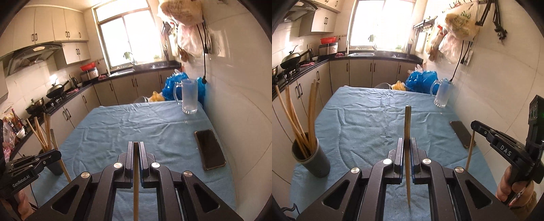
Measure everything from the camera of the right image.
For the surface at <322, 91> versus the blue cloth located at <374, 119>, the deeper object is the surface at <322, 91>.
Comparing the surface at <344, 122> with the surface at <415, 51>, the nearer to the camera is the surface at <344, 122>.
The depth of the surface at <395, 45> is 170 centimetres.
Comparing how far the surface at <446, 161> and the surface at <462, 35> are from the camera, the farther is the surface at <462, 35>.
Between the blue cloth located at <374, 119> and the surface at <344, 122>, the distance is 12 centimetres.
